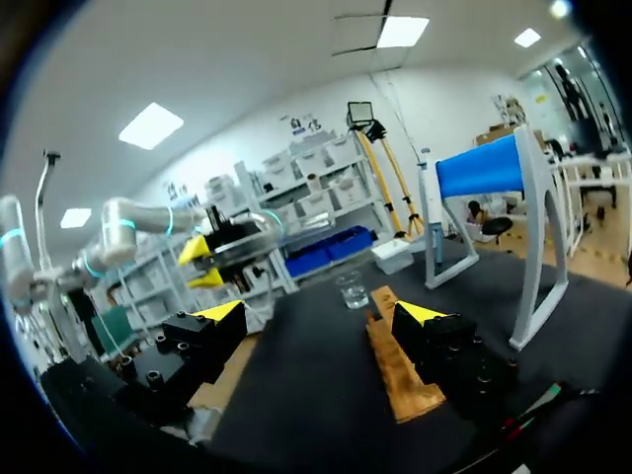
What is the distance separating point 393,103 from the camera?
2338mm

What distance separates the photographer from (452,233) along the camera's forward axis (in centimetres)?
243.6

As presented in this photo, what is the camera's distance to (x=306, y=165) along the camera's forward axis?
1.95m

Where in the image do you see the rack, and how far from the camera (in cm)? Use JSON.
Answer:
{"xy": [397, 364], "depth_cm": 25.0}

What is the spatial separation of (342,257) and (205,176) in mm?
2042

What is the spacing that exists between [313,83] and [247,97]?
2.905 ft

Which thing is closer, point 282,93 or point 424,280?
point 424,280

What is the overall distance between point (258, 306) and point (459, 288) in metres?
2.08

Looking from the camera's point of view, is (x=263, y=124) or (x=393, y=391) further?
(x=263, y=124)

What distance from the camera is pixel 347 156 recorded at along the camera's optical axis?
191.4 cm

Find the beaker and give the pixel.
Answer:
(351, 288)

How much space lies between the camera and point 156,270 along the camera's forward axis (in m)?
1.97

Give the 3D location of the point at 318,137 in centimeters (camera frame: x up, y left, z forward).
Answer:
(114.3, 2.1, 238.6)

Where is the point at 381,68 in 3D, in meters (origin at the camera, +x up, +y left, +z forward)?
(2.364, -0.895, 2.260)

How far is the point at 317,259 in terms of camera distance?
193.1cm

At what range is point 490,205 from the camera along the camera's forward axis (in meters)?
2.10

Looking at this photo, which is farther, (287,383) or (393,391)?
(287,383)

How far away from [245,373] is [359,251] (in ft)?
5.43

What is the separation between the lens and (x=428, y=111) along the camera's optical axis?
2.35 m
